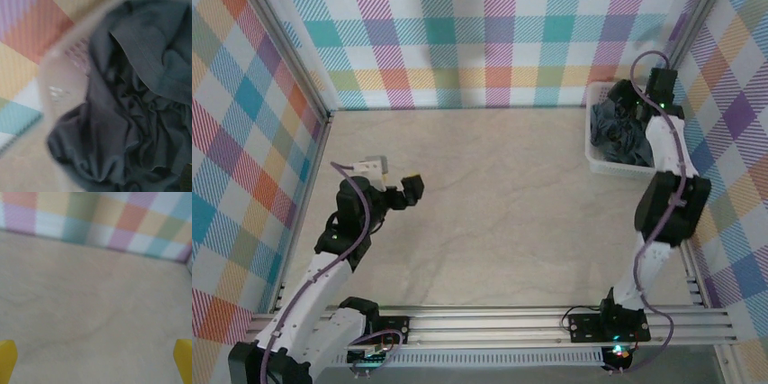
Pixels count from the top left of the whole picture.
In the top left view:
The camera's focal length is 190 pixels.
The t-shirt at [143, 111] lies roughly 0.14 metres from the fingertips.
